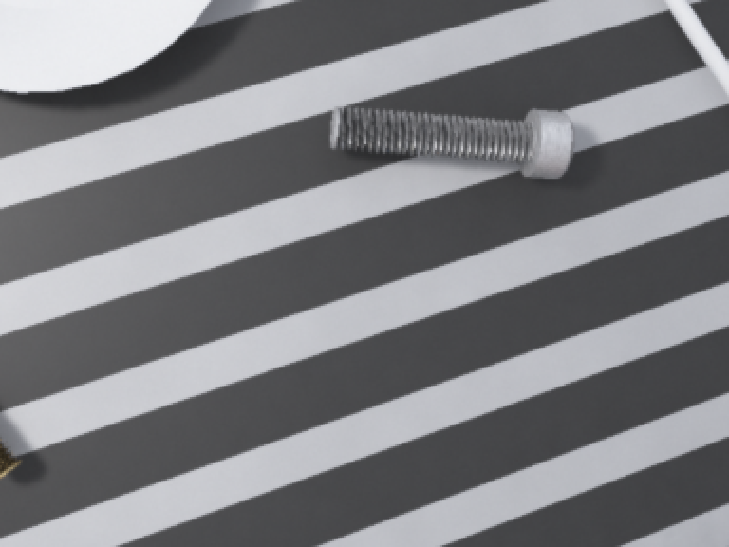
depth at the bolt at pixel x=462, y=137 = 12.4 inches
the surface at x=507, y=299 z distance from camera = 13.3 inches
the surface at x=232, y=435 distance from viewpoint = 12.6 inches
sensor-to-surface at x=297, y=506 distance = 12.7 inches
estimated 3D distance, the bolt at pixel x=462, y=137 to the surface at x=507, y=299 = 2.6 inches
